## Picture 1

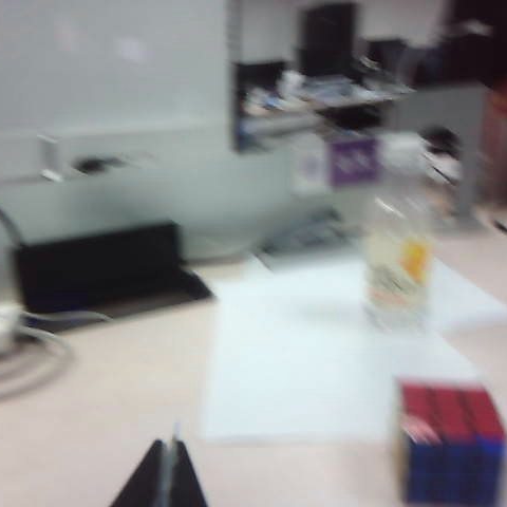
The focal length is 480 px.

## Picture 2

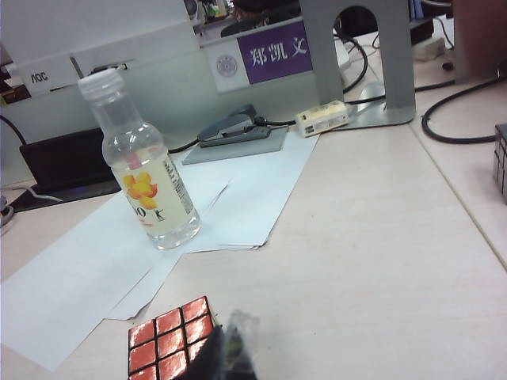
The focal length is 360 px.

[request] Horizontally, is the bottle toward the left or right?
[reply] left
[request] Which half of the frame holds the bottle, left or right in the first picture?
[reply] right
